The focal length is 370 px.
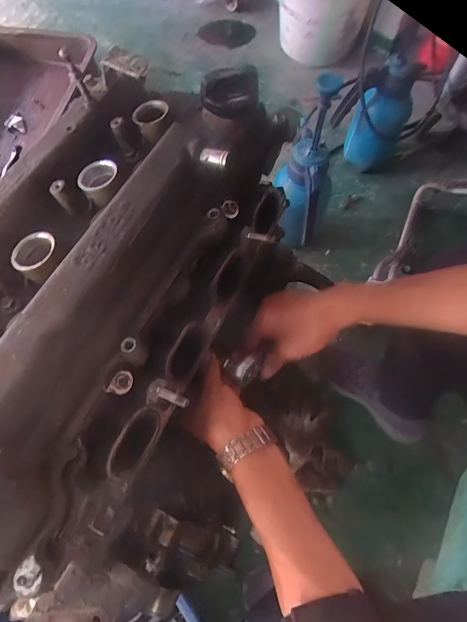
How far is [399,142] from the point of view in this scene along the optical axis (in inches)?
39.00

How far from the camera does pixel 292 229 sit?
0.83m

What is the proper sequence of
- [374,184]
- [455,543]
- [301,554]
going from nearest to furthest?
[301,554], [455,543], [374,184]

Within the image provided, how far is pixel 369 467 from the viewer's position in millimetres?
745

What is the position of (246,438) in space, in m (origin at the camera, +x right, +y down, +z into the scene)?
(0.012, 0.120, 0.351)

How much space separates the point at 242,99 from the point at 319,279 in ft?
0.97

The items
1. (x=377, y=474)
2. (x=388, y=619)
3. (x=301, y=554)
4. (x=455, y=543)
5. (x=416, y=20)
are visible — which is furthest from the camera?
(x=416, y=20)

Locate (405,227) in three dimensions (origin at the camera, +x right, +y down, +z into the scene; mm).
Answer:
(430, -209, 937)

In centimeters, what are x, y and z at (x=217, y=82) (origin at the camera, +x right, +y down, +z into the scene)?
(-1.4, -20.0, 32.7)

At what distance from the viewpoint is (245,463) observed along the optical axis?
335 millimetres

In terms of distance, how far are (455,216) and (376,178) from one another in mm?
229

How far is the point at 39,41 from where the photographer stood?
1.12 metres

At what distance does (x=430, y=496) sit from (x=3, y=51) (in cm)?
167.2

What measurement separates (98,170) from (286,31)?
1061 millimetres

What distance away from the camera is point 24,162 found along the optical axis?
0.32m

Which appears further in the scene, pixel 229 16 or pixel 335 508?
pixel 229 16

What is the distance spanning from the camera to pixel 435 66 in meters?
1.02

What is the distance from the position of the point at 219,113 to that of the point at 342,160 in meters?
0.85

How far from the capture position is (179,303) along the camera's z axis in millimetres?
359

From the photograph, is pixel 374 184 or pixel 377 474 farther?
pixel 374 184

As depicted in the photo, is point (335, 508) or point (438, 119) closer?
point (335, 508)

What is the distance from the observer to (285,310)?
403 millimetres

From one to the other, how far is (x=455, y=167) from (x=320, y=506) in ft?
3.34
